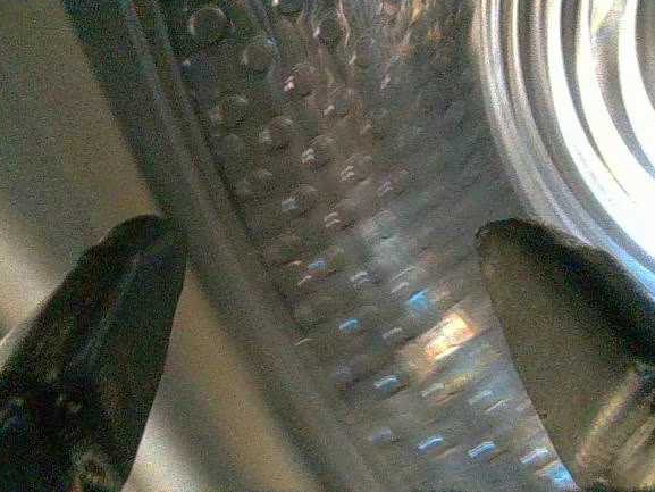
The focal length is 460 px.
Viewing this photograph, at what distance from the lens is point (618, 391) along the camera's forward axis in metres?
0.064

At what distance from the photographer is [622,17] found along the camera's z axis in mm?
386

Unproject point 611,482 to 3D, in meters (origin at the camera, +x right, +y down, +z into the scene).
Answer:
(0.038, 0.031, 0.062)

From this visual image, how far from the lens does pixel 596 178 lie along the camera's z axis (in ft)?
1.371

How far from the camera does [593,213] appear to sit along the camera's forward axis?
1.386ft

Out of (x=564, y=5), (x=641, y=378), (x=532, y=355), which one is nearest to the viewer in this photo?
(x=641, y=378)

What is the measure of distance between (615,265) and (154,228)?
81 mm

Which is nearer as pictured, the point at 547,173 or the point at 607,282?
the point at 607,282

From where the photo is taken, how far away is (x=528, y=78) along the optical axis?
39.7 centimetres

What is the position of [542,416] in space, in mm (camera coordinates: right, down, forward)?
(34, 27, 74)

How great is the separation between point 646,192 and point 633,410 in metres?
0.443

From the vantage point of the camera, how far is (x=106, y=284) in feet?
0.225

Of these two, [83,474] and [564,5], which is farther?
[564,5]

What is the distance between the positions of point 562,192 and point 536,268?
38.9 cm

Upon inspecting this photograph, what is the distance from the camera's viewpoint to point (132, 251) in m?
0.077

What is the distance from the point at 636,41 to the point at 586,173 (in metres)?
0.114

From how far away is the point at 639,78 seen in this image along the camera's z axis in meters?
0.395
